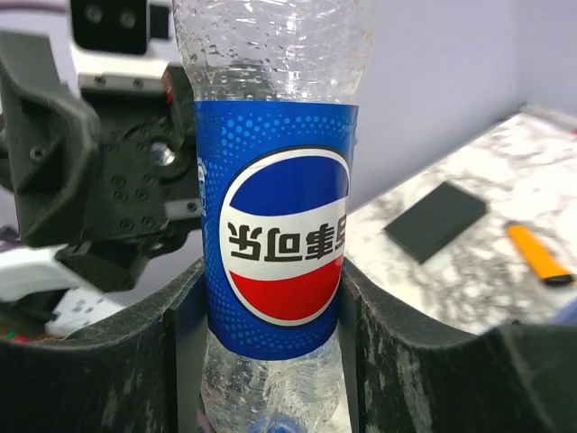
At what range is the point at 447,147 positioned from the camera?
809mm

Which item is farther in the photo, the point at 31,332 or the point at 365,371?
the point at 31,332

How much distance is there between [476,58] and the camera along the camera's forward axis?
0.71 metres

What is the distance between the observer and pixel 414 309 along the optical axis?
0.293ft

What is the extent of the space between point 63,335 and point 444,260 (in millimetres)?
587

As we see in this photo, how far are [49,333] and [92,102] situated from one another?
410mm

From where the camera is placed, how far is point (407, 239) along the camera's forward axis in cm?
63.4

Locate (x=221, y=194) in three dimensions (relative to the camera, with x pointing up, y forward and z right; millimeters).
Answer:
(7, 96, -19)

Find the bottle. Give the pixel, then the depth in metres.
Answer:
(274, 226), 0.095 metres

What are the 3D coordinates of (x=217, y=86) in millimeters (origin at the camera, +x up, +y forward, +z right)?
(34, 90, -19)

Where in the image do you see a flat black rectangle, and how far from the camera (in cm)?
(435, 219), 63.3 cm

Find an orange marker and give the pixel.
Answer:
(535, 253)

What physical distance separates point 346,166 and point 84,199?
90mm

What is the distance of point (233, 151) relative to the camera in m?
0.09

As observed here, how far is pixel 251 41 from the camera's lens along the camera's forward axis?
0.274 ft

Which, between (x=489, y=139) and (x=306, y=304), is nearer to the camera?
(x=306, y=304)

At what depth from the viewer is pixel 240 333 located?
0.11 metres

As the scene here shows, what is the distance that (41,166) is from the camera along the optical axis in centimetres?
13.5

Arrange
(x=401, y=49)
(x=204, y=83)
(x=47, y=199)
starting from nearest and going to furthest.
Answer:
(x=204, y=83)
(x=47, y=199)
(x=401, y=49)

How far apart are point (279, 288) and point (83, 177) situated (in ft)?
0.23
